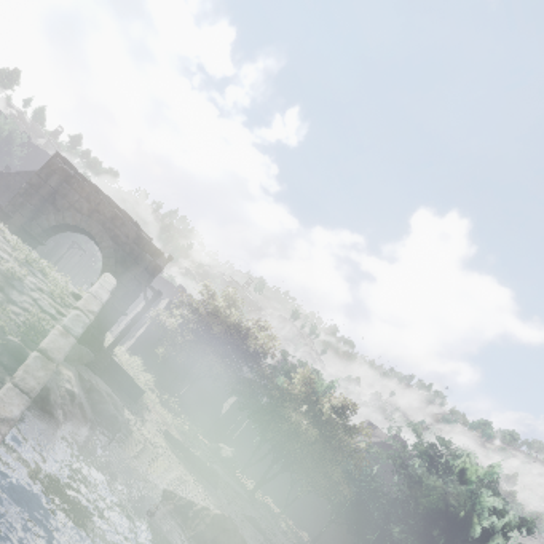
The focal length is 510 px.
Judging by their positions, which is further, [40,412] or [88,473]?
[88,473]

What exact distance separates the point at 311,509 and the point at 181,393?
21.1m

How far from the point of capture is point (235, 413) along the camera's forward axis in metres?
43.4

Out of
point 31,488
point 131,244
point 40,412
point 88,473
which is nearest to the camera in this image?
point 31,488

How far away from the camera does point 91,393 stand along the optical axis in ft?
59.7

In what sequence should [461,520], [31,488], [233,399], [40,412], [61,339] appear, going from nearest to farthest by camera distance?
1. [61,339]
2. [31,488]
3. [40,412]
4. [461,520]
5. [233,399]

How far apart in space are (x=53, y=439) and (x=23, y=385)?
919cm

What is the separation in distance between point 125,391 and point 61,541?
13252mm

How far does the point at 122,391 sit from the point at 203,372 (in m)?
11.1

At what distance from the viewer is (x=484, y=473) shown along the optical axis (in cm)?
3510

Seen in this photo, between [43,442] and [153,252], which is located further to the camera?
[153,252]

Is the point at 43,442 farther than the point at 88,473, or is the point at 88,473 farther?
the point at 88,473

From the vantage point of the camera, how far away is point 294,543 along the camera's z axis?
29092mm

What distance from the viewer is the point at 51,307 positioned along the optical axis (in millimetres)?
8099

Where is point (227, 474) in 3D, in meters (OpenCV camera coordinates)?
(-2.77, 11.83, 28.90)

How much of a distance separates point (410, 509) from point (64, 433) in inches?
1038

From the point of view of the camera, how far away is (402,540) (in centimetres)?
3303

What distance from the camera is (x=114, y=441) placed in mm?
18901

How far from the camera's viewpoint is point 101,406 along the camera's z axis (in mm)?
18347

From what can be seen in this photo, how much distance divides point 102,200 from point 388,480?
4002cm

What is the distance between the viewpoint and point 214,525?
1503 centimetres

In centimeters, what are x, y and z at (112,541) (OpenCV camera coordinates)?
(-438, 736, 1297)

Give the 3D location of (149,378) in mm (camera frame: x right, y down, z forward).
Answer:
(-9240, 7946, 36229)
